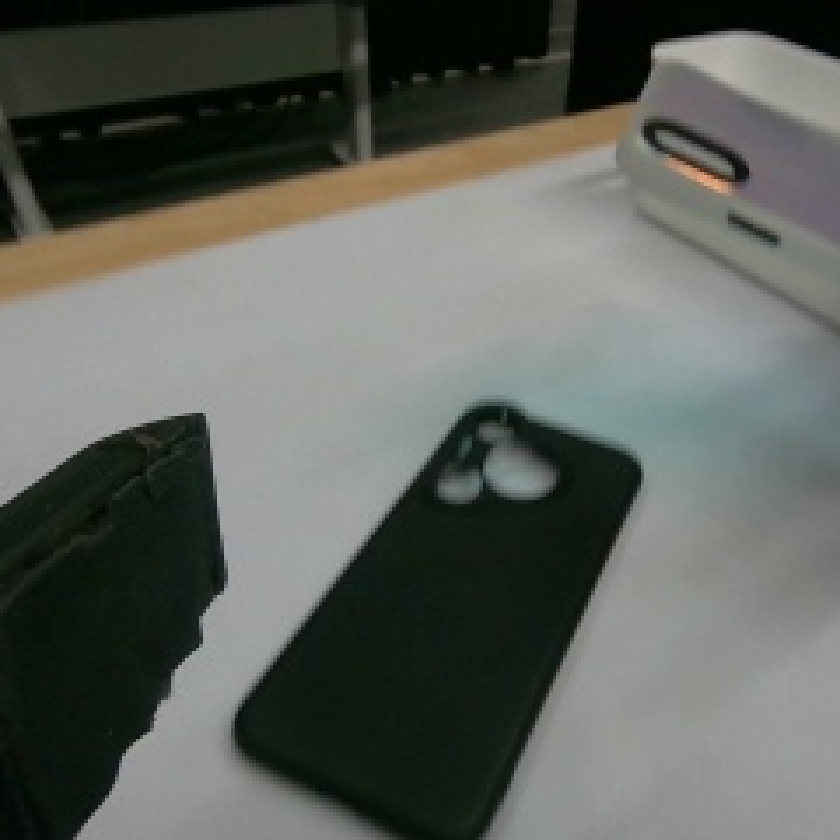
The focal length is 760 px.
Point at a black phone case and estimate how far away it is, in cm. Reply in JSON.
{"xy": [449, 614], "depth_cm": 23.9}
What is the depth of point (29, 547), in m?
0.062
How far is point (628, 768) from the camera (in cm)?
21.6
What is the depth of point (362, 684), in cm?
21.9
